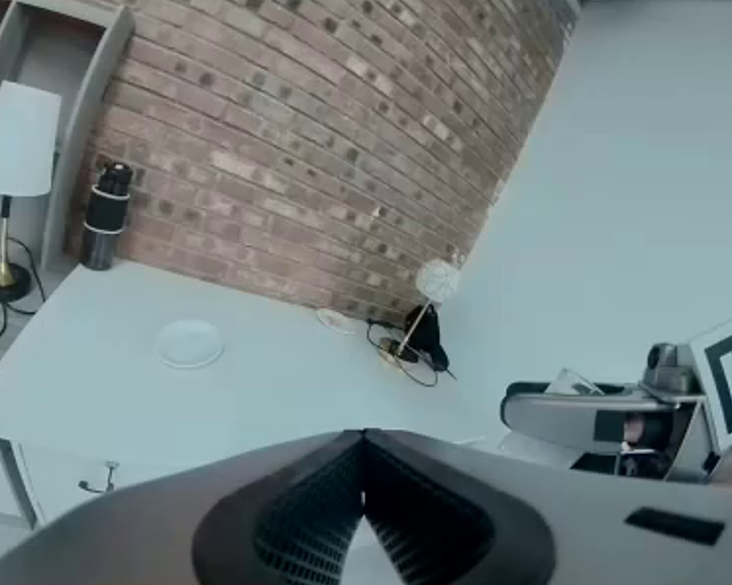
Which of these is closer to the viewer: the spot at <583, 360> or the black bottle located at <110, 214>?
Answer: The black bottle located at <110, 214>.
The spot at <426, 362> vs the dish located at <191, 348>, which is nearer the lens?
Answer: The dish located at <191, 348>.
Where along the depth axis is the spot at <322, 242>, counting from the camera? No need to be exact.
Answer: 37 in.
